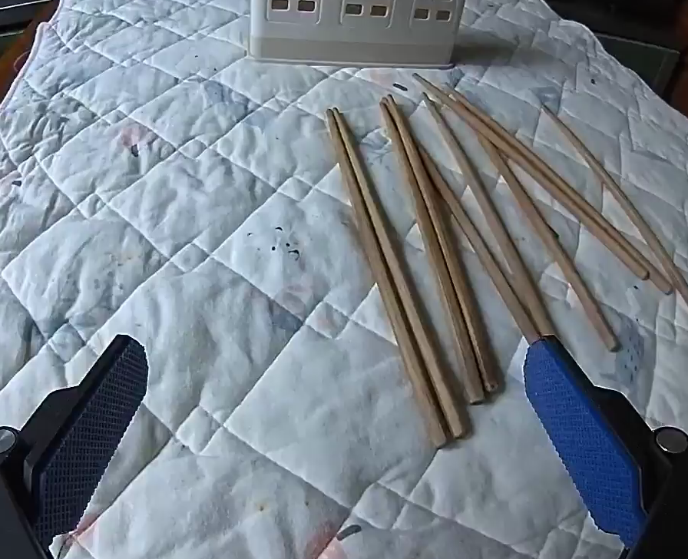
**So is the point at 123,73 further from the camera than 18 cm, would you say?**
Yes.

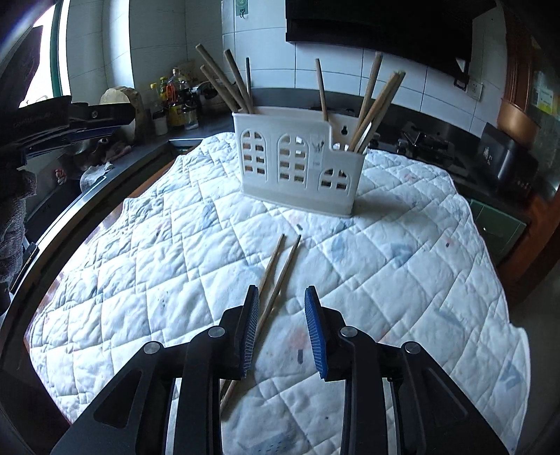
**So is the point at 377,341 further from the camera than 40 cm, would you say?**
No.

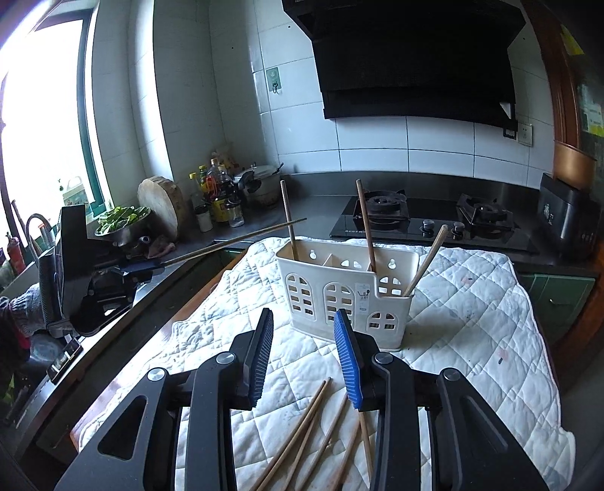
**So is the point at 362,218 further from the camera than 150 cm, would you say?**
No.

